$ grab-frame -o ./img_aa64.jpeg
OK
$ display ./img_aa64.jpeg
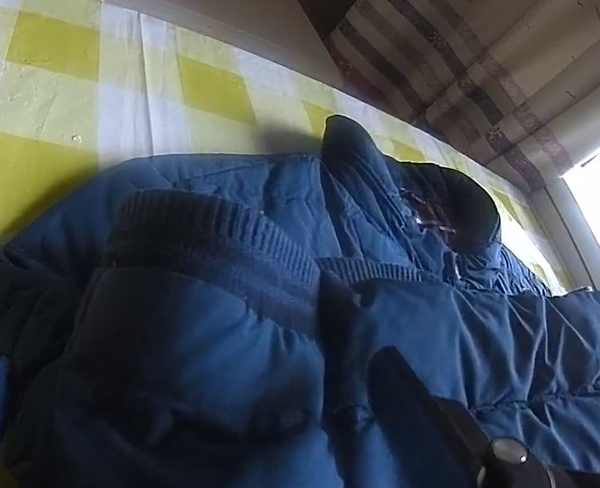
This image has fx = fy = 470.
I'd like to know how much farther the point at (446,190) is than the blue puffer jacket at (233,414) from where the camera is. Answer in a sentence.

How much farther the point at (446,190) is than the blue puffer jacket at (233,414) from the camera: 288 millimetres.

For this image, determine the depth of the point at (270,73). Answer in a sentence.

The point at (270,73) appears at a camera distance of 371 millimetres.

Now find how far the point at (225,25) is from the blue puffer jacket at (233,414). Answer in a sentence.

As the crow flies, the blue puffer jacket at (233,414) to the point at (225,25) is 726 millimetres.

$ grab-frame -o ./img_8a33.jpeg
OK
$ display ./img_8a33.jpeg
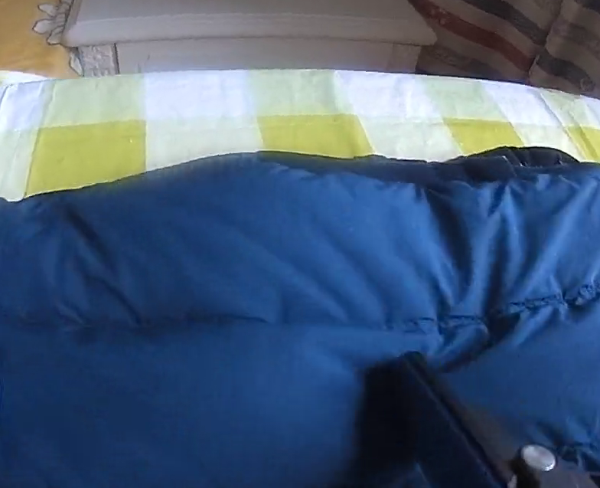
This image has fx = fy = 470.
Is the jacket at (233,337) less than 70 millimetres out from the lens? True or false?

false

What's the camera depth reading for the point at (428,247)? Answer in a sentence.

The distance between the lens and the point at (428,247) is 127 millimetres.

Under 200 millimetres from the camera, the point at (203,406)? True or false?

true

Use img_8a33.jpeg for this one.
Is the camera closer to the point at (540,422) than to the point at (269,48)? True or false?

true

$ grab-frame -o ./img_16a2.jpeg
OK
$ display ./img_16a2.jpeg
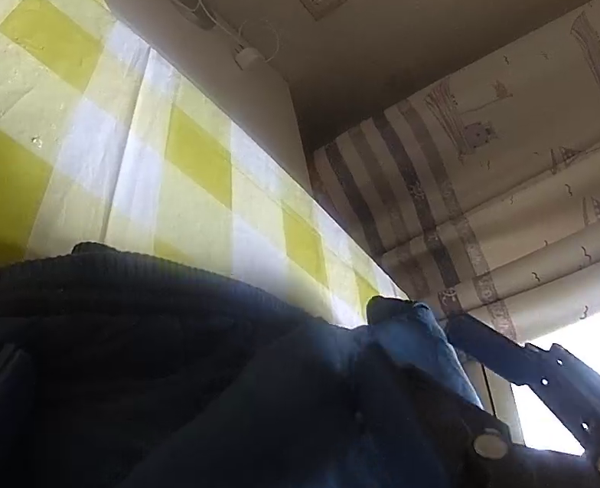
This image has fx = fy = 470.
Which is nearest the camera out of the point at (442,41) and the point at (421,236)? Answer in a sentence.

Depth-wise, of the point at (442,41) and the point at (421,236), the nearer is the point at (421,236).

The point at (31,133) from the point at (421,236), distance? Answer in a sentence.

From the point at (31,133) to the point at (421,236) it is 852 millimetres.

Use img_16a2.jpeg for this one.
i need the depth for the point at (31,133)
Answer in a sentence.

The distance from the camera to the point at (31,133) comes out to 164 millimetres.

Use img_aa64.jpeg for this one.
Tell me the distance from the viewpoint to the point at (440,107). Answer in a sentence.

The z-distance from the camera to the point at (440,107) is 848 millimetres.

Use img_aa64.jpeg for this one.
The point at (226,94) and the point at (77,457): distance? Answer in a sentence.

The segment joining the point at (226,94) and the point at (77,457) has a length of 268 millimetres.

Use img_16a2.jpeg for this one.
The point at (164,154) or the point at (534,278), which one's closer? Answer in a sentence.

Between the point at (534,278) and the point at (164,154), the lens is nearest to the point at (164,154).

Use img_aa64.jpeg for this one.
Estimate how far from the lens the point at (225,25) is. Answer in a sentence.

The camera sees the point at (225,25) at a depth of 709 millimetres.

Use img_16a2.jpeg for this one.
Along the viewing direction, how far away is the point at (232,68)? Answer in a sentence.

Judging by eye, the point at (232,68) is 802 millimetres from the camera.

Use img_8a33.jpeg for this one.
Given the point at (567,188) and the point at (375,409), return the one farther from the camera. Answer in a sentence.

Of the point at (567,188) and the point at (375,409), the more remote from the camera is the point at (567,188).

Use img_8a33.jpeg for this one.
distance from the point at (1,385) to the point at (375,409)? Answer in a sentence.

The actual distance between the point at (1,385) and the point at (375,409) is close to 93 millimetres.

